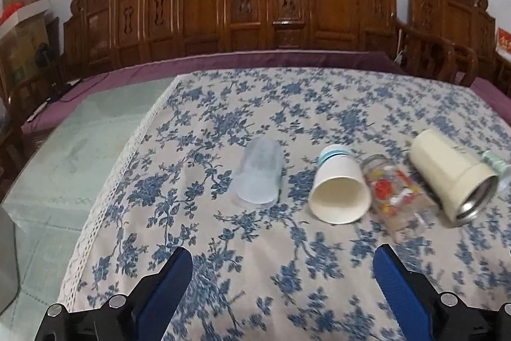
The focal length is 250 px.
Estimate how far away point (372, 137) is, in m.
0.421
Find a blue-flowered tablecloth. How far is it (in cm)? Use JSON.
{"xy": [284, 303], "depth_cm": 22.6}
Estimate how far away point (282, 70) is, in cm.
64.1
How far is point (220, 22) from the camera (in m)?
1.089
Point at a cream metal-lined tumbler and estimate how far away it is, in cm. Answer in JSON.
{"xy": [453, 175], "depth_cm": 26.3}
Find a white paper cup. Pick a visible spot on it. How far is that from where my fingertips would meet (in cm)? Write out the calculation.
Where the fingertips would meet: at (283, 246), depth ~ 13.1 cm
White paper cup: at (340, 191), depth ~ 27.0 cm
Ahead = object depth - fingertip depth = 27.0 - 13.1 = 13.9 cm
Right of the fingertips ~ 6.3 cm
Down from the fingertips ~ -2.3 cm
Distance = sqrt(ahead**2 + right**2 + down**2) = sqrt(13.9**2 + 6.3**2 + (-2.3)**2) = 15.4 cm
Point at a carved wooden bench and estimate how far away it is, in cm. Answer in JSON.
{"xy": [243, 10], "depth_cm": 106.4}
